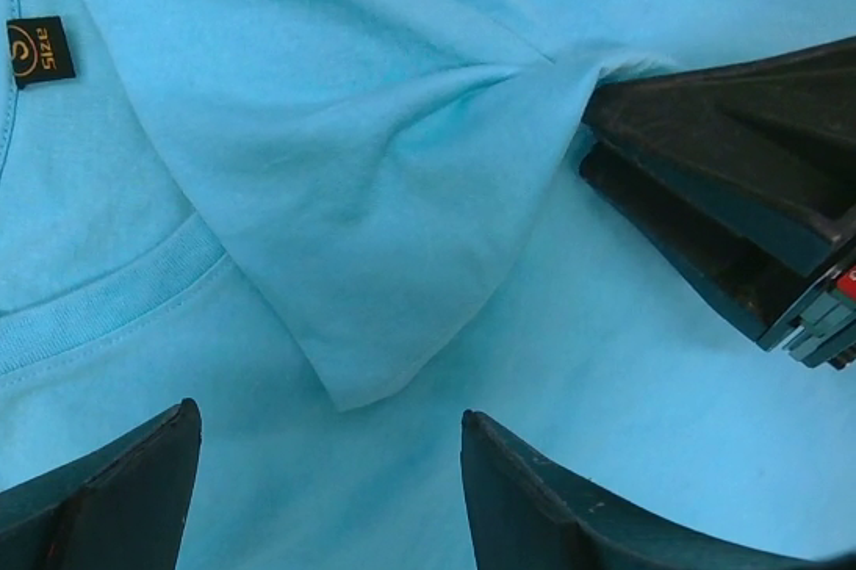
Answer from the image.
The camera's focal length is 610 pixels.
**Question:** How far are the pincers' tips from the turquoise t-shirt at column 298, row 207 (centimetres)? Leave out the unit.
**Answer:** 8

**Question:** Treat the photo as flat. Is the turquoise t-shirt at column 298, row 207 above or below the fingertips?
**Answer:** Above.

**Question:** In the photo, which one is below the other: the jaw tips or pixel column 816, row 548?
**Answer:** Pixel column 816, row 548.

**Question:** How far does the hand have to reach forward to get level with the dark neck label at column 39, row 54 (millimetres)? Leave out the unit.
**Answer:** 89

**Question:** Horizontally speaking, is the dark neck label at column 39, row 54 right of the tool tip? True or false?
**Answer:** False.

